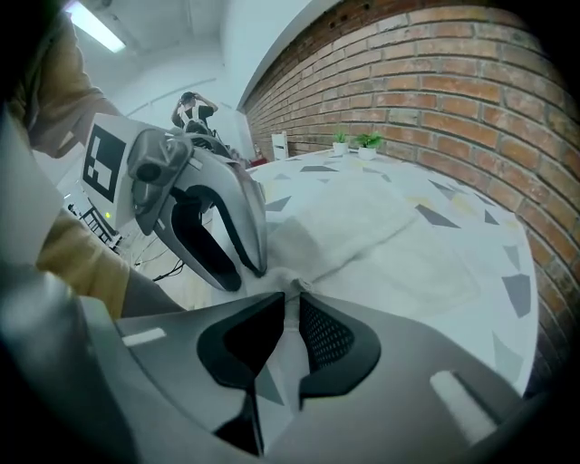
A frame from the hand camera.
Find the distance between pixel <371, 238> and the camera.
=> 5.8 inches
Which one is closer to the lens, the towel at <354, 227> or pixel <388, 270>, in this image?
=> pixel <388, 270>
